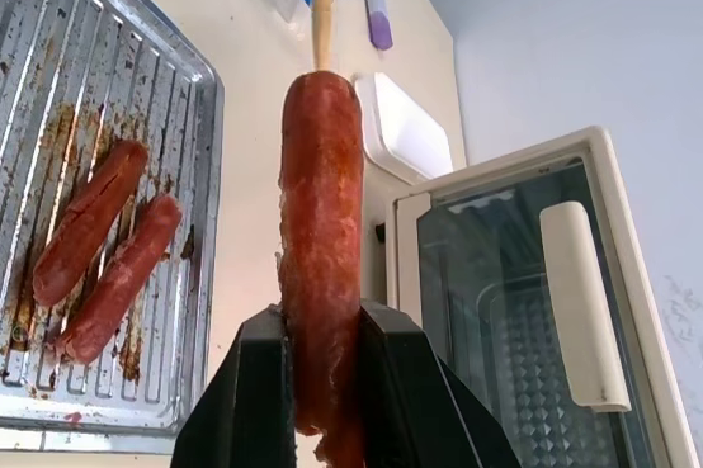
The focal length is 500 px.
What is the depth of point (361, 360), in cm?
8.5
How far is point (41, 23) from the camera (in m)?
0.220
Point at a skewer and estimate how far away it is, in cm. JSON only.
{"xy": [321, 17], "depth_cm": 12.1}
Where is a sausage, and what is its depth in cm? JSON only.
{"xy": [319, 198], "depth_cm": 9.2}
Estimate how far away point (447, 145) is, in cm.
63.1
